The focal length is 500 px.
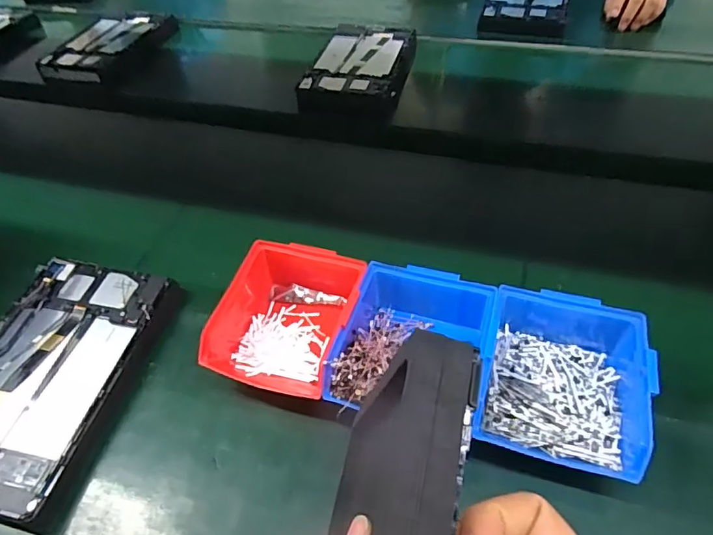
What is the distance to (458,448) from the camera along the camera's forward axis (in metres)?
0.168

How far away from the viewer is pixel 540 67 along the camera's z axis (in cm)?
134.1

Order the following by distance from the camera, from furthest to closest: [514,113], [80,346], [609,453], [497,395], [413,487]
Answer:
1. [514,113]
2. [80,346]
3. [497,395]
4. [609,453]
5. [413,487]

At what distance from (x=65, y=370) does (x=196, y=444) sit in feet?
0.471

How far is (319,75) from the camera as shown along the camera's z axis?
2.649ft

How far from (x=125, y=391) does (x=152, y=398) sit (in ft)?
0.081

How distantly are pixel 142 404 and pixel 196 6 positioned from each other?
115.3 centimetres

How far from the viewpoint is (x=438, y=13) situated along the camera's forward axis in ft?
3.697

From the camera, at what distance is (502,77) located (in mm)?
1354

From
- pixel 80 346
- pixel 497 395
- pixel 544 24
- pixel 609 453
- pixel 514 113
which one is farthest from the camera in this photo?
pixel 514 113

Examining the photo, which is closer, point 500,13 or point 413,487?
point 413,487

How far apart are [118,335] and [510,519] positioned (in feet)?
1.380

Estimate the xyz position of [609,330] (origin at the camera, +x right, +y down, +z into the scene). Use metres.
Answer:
(0.236, 0.058, 0.468)

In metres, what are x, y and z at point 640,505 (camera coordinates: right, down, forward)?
(0.219, 0.183, 0.387)

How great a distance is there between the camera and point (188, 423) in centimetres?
45.4

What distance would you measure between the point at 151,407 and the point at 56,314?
14.4cm

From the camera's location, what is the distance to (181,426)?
453mm

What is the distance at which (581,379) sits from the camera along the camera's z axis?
430 millimetres

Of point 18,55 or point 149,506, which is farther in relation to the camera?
point 18,55

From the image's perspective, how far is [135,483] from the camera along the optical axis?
1.381 ft

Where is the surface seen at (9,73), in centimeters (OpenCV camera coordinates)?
(-67.5, -37.7, 97.7)

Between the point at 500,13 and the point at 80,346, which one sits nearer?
the point at 80,346

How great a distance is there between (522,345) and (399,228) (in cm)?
59.2
